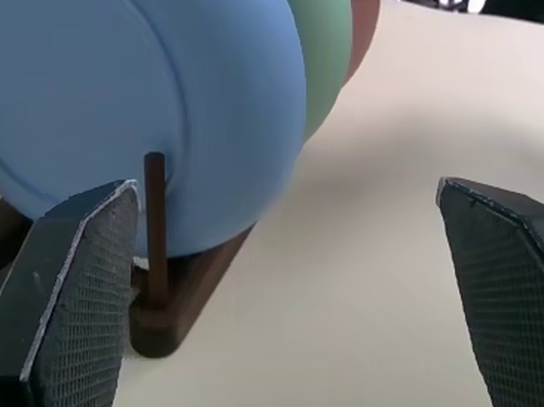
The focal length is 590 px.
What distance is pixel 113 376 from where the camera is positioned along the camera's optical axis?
0.281ft

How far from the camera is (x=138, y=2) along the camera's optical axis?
0.623ft

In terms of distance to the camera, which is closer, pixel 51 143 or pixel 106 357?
pixel 106 357

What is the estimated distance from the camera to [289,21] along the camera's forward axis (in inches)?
8.02

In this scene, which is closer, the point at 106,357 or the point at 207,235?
the point at 106,357

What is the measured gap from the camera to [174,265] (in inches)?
11.04

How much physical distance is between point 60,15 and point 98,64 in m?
0.022

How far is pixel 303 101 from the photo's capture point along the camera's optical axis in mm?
224

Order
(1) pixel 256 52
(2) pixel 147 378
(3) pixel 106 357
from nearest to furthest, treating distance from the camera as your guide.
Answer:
(3) pixel 106 357 < (1) pixel 256 52 < (2) pixel 147 378

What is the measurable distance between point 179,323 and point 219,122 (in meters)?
0.097

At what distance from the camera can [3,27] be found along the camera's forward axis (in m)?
0.214

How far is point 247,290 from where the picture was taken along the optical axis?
292 mm

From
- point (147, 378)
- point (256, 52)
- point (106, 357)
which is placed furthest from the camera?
point (147, 378)

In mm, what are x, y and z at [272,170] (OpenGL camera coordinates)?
(0, 13, -230)

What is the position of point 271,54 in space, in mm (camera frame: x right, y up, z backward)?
(0, 52, -200)

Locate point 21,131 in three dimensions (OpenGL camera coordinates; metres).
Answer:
(-0.108, 0.031, -0.244)

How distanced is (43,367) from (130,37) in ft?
0.519

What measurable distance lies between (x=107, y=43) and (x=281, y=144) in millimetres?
74

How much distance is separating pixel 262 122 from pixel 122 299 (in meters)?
0.129

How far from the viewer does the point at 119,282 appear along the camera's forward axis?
0.298 feet

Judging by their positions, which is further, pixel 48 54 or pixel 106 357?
pixel 48 54

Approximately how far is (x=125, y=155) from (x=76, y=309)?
0.167 metres

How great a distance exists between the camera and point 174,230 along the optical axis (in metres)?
0.249
